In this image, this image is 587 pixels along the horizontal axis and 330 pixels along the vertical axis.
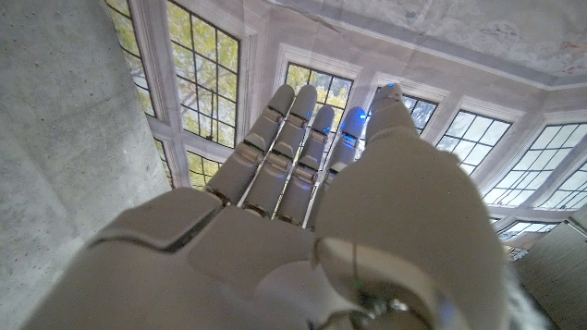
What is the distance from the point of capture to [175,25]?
47.4 cm

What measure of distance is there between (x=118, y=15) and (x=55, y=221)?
0.500 m

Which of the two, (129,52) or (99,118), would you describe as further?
(99,118)

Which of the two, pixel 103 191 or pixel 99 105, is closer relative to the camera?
pixel 99 105

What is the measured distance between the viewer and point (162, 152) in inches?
27.53

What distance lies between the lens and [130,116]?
73.8 cm

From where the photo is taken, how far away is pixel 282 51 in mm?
487

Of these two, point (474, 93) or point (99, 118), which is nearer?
point (474, 93)

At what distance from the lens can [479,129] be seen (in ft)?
1.839

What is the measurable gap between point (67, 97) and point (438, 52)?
2.933ft

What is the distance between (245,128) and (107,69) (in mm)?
431

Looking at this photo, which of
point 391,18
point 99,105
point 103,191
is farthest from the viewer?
point 103,191

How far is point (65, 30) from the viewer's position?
0.500 m

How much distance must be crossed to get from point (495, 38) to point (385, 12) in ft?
0.845

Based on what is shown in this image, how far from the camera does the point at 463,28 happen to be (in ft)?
1.479

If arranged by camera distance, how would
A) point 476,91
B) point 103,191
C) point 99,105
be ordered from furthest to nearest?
point 103,191, point 99,105, point 476,91

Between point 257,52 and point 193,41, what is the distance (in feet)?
0.482

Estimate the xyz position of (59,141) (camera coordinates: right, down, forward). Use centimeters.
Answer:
(-57.4, -5.2, 52.2)

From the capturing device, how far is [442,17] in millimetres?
443

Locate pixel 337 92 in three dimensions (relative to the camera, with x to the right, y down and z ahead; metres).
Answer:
(0.114, -0.169, 0.527)

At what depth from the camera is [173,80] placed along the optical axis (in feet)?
1.794

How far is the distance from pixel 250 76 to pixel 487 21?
535 millimetres

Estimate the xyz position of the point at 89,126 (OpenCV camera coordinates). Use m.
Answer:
(-0.570, -0.099, 0.593)
